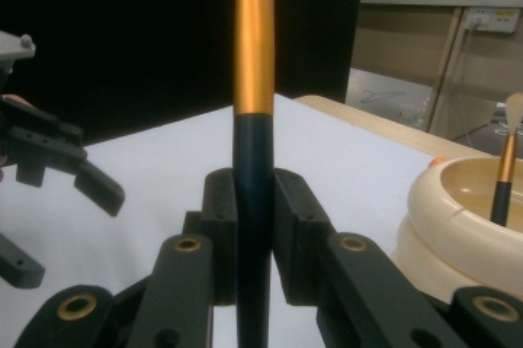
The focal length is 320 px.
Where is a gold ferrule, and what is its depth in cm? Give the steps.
Location: (253, 79)
Endpoints: (234, 57), (273, 57)
Apparent size = 273 - 234 = 39 px
True size ≈ 1.1 cm
Distance = focal length * true size / apparent size = 320 * 1.1 / 39 = 9.0 cm
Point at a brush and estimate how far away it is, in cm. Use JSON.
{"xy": [516, 105], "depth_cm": 19.1}
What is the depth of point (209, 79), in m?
0.83
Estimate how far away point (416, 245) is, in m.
0.20
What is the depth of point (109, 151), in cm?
48.0
